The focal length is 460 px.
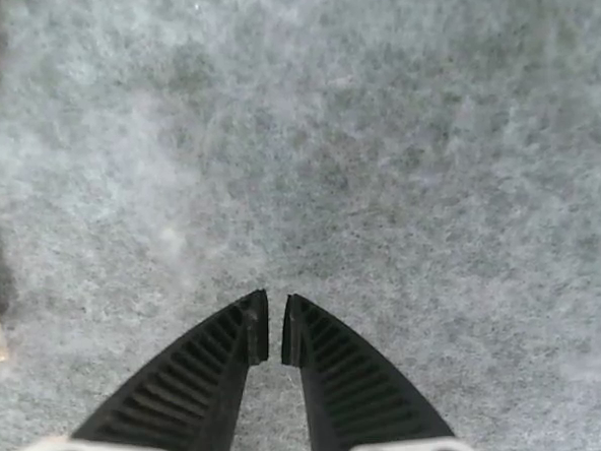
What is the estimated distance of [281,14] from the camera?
4.33 inches

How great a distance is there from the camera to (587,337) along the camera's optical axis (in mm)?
145

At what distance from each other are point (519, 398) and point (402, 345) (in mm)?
47

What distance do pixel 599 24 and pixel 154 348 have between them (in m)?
0.154

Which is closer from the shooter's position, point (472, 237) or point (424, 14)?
point (424, 14)

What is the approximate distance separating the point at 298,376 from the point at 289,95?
89 mm

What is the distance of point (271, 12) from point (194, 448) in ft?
0.312

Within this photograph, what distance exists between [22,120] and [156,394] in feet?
0.268

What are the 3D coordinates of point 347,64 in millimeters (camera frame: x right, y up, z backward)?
(12, 40, -114)

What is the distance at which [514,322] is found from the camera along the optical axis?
0.469 feet

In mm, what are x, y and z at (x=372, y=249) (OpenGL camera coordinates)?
(21, -7, -134)

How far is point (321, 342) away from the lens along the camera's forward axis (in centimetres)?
10.9

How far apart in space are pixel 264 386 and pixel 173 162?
0.264 ft

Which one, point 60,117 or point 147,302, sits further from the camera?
point 147,302

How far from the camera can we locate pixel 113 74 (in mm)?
117

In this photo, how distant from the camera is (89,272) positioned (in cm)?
13.9

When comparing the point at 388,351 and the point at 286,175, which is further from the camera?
the point at 388,351

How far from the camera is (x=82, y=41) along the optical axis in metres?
0.114

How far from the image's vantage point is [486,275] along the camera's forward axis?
0.448 ft

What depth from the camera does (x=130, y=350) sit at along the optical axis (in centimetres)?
15.0

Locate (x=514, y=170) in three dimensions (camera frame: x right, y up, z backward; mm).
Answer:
(57, 15, -124)
